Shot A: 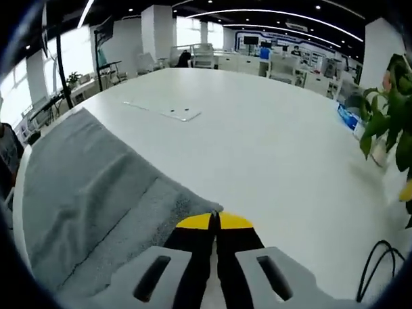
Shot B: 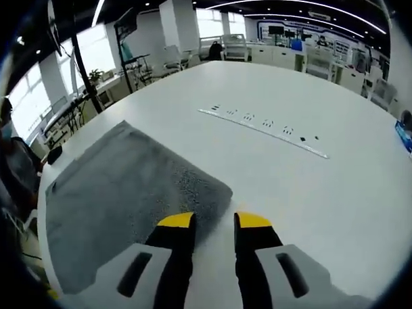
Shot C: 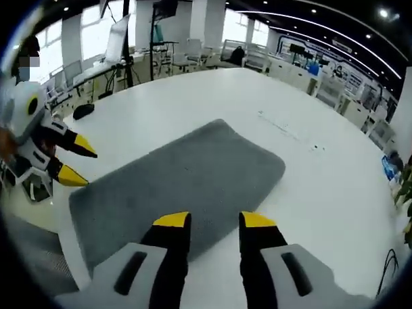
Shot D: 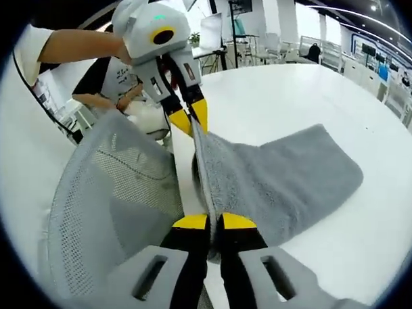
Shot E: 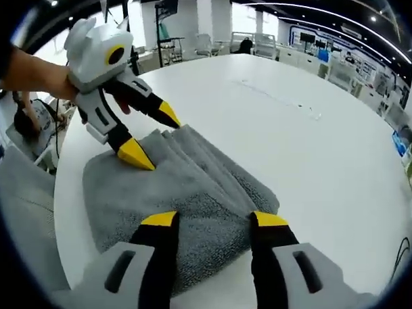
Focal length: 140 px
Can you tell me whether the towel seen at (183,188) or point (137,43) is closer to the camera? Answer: the towel seen at (183,188)
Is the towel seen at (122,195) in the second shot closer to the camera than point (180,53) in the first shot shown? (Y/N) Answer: Y
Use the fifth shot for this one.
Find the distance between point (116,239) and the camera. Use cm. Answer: about 9.6 cm
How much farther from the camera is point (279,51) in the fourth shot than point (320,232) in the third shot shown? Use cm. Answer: 221.1 cm
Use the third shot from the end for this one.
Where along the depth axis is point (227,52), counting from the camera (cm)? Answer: about 233.8 cm
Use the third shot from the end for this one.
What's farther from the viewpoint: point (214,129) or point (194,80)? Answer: point (194,80)
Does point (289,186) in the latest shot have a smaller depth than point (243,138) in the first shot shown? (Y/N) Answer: Y
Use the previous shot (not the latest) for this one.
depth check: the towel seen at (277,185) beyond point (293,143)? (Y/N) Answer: N
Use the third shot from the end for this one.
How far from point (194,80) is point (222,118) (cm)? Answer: about 33.7 cm
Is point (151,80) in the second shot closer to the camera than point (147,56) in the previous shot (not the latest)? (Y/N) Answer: N
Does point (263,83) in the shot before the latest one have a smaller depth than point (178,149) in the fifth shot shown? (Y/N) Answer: N
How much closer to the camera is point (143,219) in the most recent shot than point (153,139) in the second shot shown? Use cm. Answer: 15.3 cm
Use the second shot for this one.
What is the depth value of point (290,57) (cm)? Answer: about 155.6 cm
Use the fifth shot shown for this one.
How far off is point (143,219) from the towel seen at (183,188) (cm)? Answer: about 5.0 cm
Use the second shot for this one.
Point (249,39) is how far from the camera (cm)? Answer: about 439.7 cm
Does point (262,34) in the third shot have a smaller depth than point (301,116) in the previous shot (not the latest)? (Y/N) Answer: N
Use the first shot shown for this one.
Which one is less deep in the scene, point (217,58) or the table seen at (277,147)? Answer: the table seen at (277,147)
